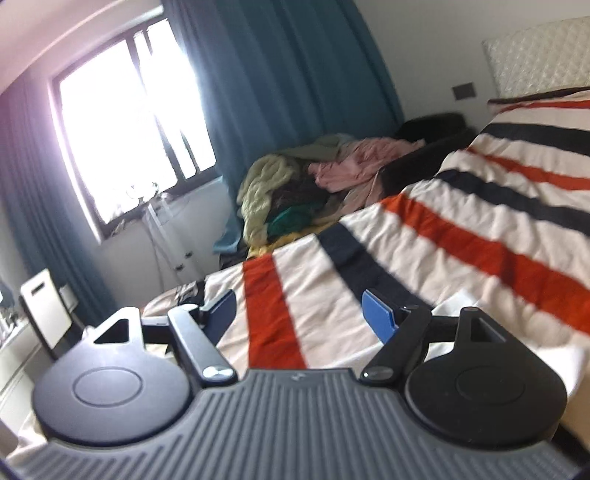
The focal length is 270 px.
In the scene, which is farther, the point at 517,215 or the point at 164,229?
the point at 164,229

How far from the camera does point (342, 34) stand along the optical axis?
167.9 centimetres

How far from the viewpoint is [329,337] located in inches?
15.56

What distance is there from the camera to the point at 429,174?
1.21m

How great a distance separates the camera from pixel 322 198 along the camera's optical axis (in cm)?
141.9

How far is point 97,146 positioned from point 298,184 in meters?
1.58

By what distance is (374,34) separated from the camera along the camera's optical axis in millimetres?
1683

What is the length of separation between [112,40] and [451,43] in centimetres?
241.0

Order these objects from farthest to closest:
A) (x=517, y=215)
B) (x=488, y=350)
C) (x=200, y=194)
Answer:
(x=200, y=194)
(x=517, y=215)
(x=488, y=350)

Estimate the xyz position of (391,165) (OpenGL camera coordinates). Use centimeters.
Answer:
(42.3, 30.5, -122.1)

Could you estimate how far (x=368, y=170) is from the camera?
1.34 metres

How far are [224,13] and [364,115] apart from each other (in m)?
1.29

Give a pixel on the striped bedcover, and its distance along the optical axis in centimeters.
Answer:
[424, 236], 55.2 centimeters

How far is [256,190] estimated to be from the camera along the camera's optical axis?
1487 mm

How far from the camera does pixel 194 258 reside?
5.805 ft

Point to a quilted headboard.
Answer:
(538, 59)

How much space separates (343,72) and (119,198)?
1.90m

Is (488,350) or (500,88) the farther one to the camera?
(500,88)

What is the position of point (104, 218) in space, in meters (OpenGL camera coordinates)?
(-1.496, 0.093, -1.710)
